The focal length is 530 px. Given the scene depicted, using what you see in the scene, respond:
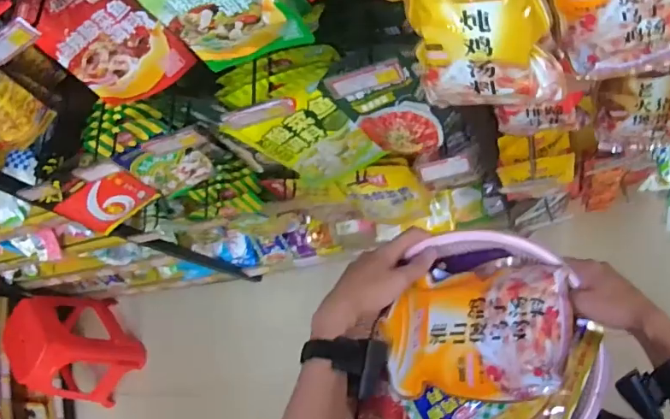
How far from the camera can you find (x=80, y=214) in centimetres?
107.2

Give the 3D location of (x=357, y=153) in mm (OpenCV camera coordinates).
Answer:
(39, -97, 906)

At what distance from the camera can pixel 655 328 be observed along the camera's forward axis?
1.456ft

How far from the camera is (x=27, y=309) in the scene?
62.87 inches

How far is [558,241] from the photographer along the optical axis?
1.40 meters

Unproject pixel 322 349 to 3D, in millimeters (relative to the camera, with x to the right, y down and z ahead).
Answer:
(-13, 143, 526)

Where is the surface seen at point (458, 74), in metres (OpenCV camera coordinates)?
(0.113, -0.123, 0.464)

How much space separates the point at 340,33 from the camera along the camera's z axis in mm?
773

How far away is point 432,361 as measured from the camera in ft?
1.77

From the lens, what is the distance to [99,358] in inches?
67.92

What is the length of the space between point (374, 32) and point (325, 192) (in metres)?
0.43

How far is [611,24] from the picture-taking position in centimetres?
41.7

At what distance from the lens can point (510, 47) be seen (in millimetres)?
425
